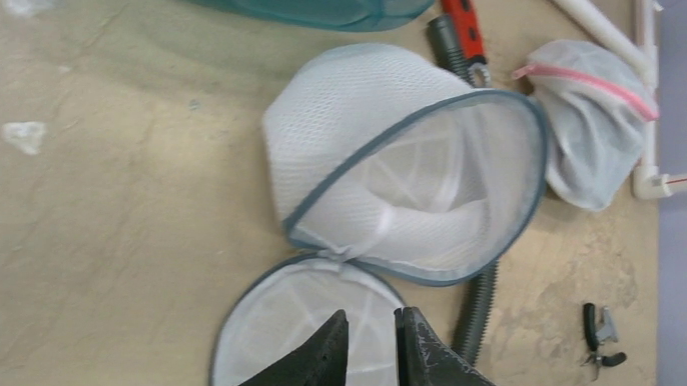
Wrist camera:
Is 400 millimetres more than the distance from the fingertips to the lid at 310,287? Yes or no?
Yes.
